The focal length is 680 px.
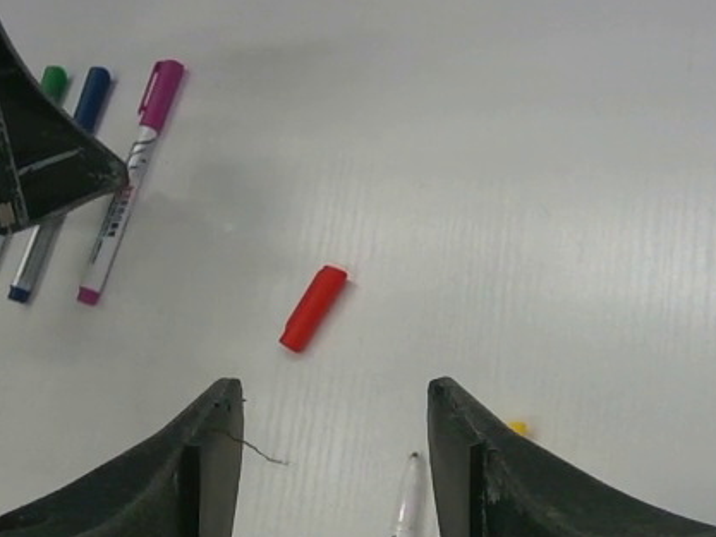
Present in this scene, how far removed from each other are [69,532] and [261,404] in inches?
9.29

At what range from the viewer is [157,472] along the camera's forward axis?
3.53 inches

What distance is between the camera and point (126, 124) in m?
0.380

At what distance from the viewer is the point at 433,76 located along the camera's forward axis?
0.327 meters

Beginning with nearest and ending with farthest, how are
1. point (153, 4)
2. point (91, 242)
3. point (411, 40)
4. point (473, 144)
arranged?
1. point (473, 144)
2. point (411, 40)
3. point (91, 242)
4. point (153, 4)

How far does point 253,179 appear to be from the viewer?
0.341 metres

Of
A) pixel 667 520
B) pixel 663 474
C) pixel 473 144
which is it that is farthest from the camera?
pixel 473 144

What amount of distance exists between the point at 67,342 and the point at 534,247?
0.236 m

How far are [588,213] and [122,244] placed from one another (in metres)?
0.230

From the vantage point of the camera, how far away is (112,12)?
41.4cm

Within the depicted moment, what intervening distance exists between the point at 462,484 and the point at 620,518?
3.7cm

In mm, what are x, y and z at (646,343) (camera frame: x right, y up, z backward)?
(110, -29, -257)

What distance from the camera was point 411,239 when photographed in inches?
11.91

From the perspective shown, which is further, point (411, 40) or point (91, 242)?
point (91, 242)

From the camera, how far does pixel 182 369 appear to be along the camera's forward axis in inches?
12.47

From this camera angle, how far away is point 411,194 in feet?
1.017

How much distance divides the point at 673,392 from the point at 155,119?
284 millimetres

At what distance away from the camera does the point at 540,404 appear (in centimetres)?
26.2

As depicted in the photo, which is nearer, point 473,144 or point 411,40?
point 473,144

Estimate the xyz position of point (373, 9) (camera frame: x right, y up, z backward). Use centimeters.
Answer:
(0.8, 13.1, -35.2)

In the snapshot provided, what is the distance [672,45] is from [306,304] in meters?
0.191

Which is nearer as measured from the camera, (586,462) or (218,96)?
(586,462)

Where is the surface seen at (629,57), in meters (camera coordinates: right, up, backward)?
(0.116, 0.090, -0.299)
